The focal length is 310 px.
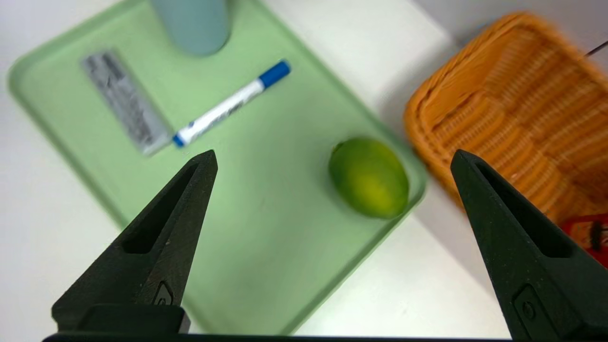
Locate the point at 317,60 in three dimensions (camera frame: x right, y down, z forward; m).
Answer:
(0.012, -0.129, 0.351)

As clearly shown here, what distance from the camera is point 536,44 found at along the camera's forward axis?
1.001ft

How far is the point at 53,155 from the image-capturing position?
0.981ft

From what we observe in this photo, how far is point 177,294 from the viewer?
3.28 inches

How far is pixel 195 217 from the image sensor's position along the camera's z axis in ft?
0.320

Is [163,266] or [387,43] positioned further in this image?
[387,43]

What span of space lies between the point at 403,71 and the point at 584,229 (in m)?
0.247

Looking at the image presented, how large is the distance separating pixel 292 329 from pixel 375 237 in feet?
0.386

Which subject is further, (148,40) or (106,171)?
(148,40)

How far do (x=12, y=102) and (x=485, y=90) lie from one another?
20.07 inches

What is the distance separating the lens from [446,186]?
1.059ft

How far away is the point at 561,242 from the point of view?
0.249 ft

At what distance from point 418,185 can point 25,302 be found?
383mm

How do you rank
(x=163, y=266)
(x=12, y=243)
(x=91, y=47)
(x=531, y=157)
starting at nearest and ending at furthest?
1. (x=163, y=266)
2. (x=12, y=243)
3. (x=91, y=47)
4. (x=531, y=157)

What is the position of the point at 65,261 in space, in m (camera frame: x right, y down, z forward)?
(-0.219, 0.080, 0.277)

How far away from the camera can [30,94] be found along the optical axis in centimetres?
31.0

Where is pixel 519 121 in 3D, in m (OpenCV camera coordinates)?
(0.248, -0.060, 0.356)

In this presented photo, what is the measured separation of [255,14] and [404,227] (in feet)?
0.971

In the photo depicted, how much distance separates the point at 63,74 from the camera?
31.8 centimetres

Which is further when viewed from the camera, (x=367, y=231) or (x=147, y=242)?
(x=367, y=231)

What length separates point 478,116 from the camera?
13.98 inches

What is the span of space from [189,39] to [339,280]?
283 mm

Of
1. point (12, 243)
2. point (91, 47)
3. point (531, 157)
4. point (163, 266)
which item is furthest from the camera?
point (531, 157)
